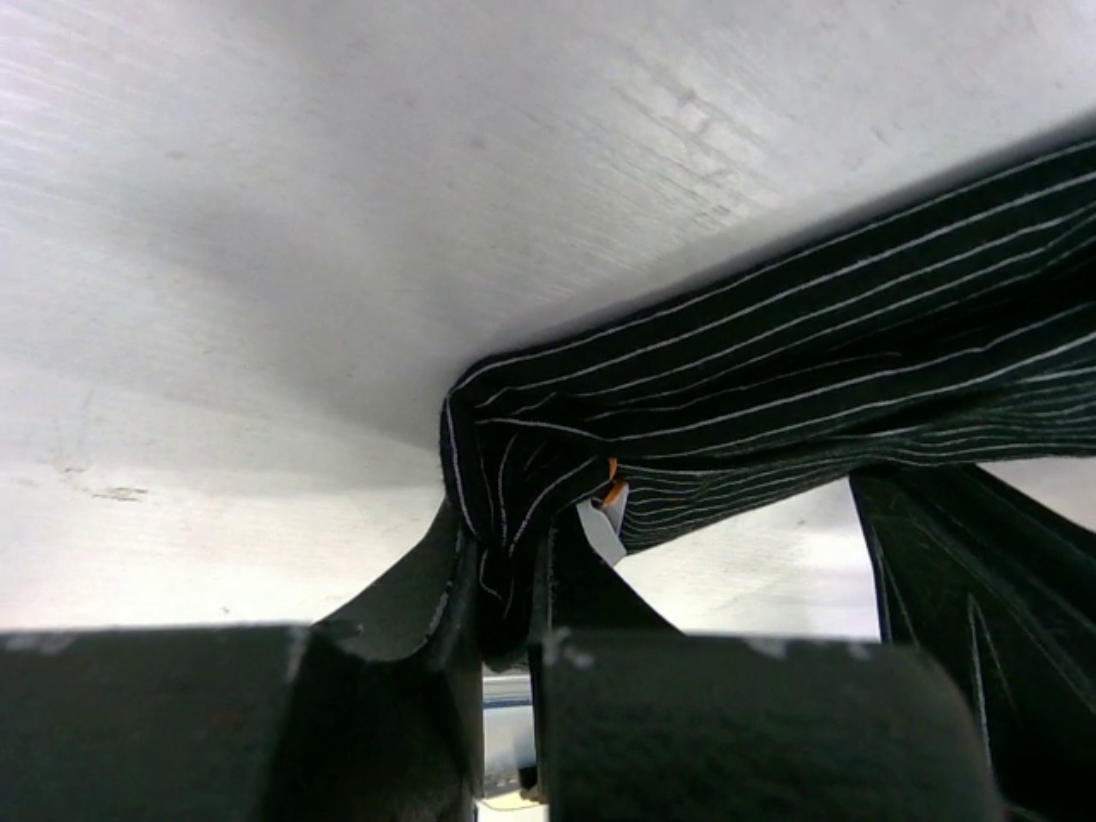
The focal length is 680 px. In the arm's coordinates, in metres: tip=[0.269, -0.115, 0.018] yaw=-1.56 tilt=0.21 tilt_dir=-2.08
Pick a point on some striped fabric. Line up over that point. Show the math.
Striped fabric: pixel (922, 334)
Where the gripper would land: (514, 455)
Error right in the picture ≈ 0.078 m
Error up in the picture ≈ 0.037 m
Picture right, in the arm's axes = (cos(yaw), sin(yaw)) = (cos(-1.56), sin(-1.56)) = (0.011, -1.000)
Picture up, in the arm's axes = (-sin(yaw), cos(yaw)) = (1.000, 0.011)
Move = error right · picture right + error up · picture up = 0.078 · (0.011, -1.000) + 0.037 · (1.000, 0.011) = (0.038, -0.078) m
New position = tip + move = (0.269, -0.115) + (0.038, -0.078) = (0.307, -0.193) m
Length of the move = √(0.038² + (-0.078)²) = 0.087 m
Lined up before the move (within 0.02 m)? 0.087 ≥ 0.02, so no
